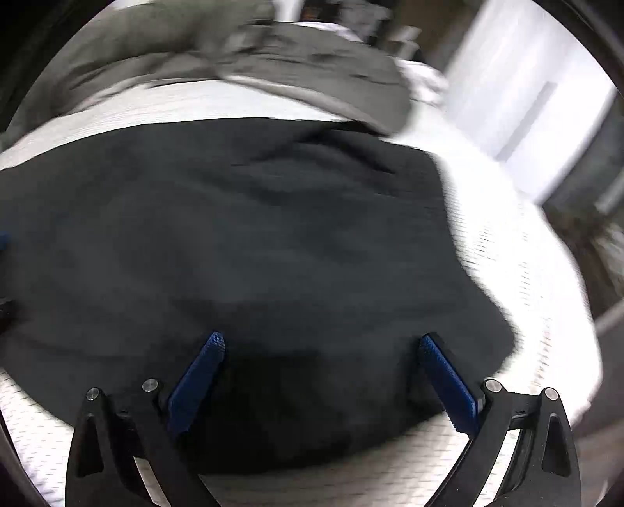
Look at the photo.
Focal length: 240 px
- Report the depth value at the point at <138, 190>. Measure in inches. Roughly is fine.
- Depth: 6 in.
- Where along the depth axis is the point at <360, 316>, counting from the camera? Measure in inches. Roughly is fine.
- The point at <360, 316> sits about 6 in away.
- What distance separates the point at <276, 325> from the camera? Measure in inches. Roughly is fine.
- 5 in from the camera.
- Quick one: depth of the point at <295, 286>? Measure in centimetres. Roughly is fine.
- Somewhere near 15 cm.
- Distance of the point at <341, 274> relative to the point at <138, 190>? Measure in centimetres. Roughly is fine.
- Around 19 cm, point to point.
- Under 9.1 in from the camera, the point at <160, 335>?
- Yep.
